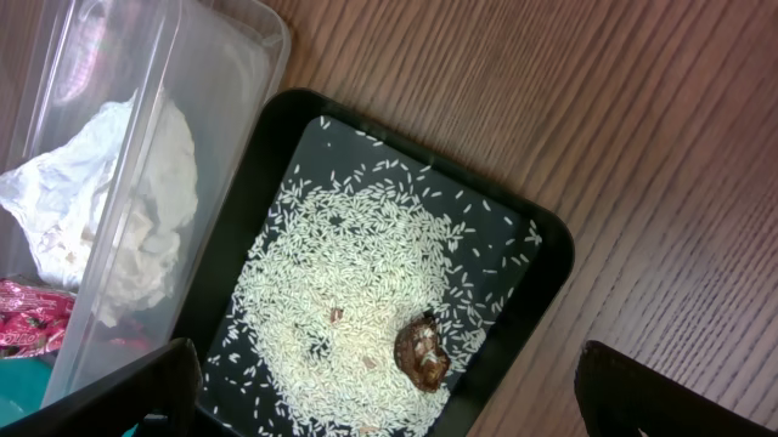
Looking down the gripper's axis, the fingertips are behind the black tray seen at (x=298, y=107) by 17.3 cm.
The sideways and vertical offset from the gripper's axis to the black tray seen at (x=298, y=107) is 5.4 cm to the left and 3.2 cm up.
